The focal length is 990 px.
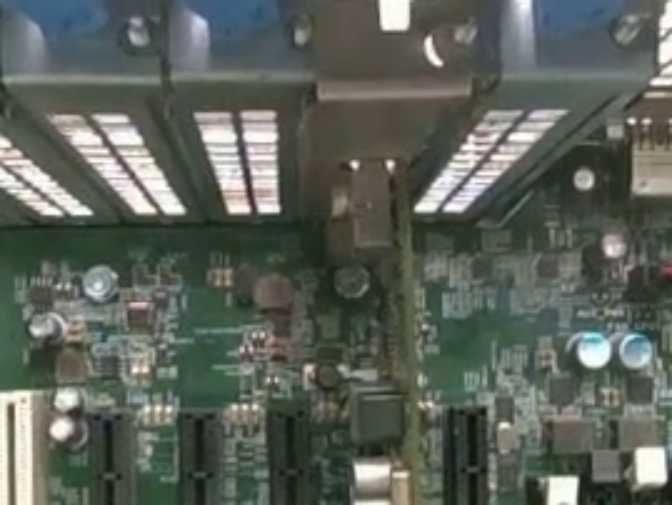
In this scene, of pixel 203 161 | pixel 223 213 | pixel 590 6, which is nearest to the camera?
pixel 590 6

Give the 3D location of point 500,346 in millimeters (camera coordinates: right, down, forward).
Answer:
(39, 22, 232)

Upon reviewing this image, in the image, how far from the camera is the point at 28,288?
228mm

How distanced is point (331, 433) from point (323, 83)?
0.118 meters

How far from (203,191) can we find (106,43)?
7.0 cm

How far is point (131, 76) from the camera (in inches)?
4.95

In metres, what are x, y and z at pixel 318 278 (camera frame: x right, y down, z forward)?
(-0.004, 0.007, 0.232)

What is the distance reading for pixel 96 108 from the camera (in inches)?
5.35

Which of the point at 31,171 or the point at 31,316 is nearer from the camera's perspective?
the point at 31,171

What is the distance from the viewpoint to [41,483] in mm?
216

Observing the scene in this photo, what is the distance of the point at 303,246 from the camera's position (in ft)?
0.764

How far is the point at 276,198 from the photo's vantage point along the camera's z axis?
0.204 metres

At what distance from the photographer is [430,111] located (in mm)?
134

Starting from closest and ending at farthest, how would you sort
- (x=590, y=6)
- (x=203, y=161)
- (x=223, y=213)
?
1. (x=590, y=6)
2. (x=203, y=161)
3. (x=223, y=213)

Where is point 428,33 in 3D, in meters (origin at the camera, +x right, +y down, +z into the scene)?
(0.011, -0.027, 0.127)

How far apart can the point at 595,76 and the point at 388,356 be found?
0.113 meters

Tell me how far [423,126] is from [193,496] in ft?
0.378

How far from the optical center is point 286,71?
127mm

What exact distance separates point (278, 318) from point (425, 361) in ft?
0.118

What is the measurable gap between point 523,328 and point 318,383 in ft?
0.165

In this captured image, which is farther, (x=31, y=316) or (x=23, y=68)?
(x=31, y=316)

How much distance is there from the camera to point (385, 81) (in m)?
0.126

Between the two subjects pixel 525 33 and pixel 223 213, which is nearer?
pixel 525 33
